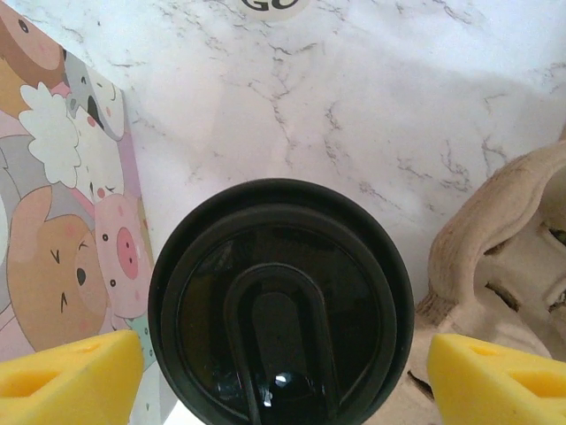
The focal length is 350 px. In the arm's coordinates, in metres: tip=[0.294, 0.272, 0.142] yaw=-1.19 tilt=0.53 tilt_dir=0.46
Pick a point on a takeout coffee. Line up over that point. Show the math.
Takeout coffee: at (280, 301)
Going straight down, the gripper lands at: (286, 338)
Offset right in the image: about -0.002 m
Offset up in the image: about 0.011 m
Image right, in the arm's axes = (cos(yaw), sin(yaw)) = (cos(-1.19), sin(-1.19)) = (0.372, -0.928)
Image up, in the arm's axes = (-sin(yaw), cos(yaw)) = (0.928, 0.372)
Move = offset right * image right + offset up * image up = -0.002 * (0.372, -0.928) + 0.011 * (0.928, 0.372) = (0.009, 0.006) m
Goal = tip + move = (0.294, 0.272) + (0.009, 0.006) = (0.303, 0.278) m
Distance to move = sqrt(0.009^2 + 0.006^2) = 0.011 m
Lined up already (within 0.02 m)? 0.011 < 0.02, so yes
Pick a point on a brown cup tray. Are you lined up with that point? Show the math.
Brown cup tray: at (504, 257)
Going straight down, the gripper lands at: (286, 338)
Offset right in the image: about 0.112 m
Offset up in the image: about 0.020 m
Image right, in the arm's axes = (cos(yaw), sin(yaw)) = (cos(-1.19), sin(-1.19)) = (0.372, -0.928)
Image up, in the arm's axes = (-sin(yaw), cos(yaw)) = (0.928, 0.372)
Move = offset right * image right + offset up * image up = 0.112 * (0.372, -0.928) + 0.020 * (0.928, 0.372) = (0.060, -0.096) m
Goal = tip + move = (0.294, 0.272) + (0.060, -0.096) = (0.354, 0.176) m
Distance to move = sqrt(0.060^2 + (-0.096)^2) = 0.113 m
Lined up (within 0.02 m)? 0.113 >= 0.02, so no
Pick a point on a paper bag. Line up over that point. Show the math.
Paper bag: at (61, 221)
Going straight down, the gripper lands at: (286, 338)
Offset right in the image: about -0.095 m
Offset up in the image: about 0.036 m
Image right, in the arm's axes = (cos(yaw), sin(yaw)) = (cos(-1.19), sin(-1.19)) = (0.372, -0.928)
Image up, in the arm's axes = (-sin(yaw), cos(yaw)) = (0.928, 0.372)
Move = offset right * image right + offset up * image up = -0.095 * (0.372, -0.928) + 0.036 * (0.928, 0.372) = (-0.002, 0.102) m
Goal = tip + move = (0.294, 0.272) + (-0.002, 0.102) = (0.292, 0.374) m
Distance to move = sqrt((-0.002)^2 + 0.102^2) = 0.102 m
Lined up already (within 0.02 m)? 0.102 >= 0.02, so no
